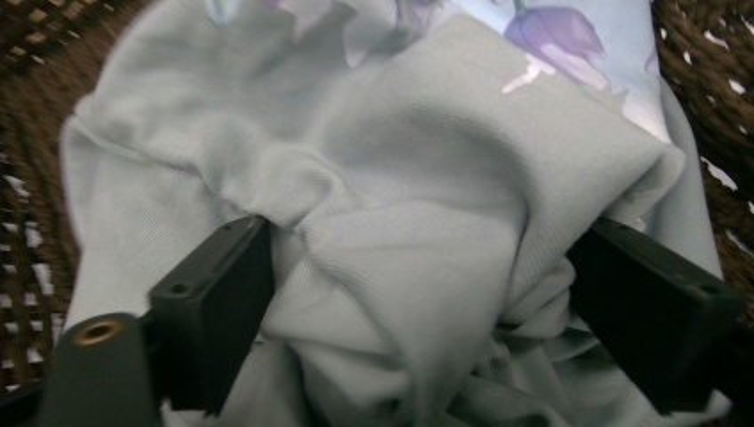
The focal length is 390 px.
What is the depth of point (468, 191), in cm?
8.5
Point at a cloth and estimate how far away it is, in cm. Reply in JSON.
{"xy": [431, 175], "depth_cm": 8.7}
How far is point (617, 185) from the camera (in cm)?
7.5
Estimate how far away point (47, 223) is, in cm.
17.8
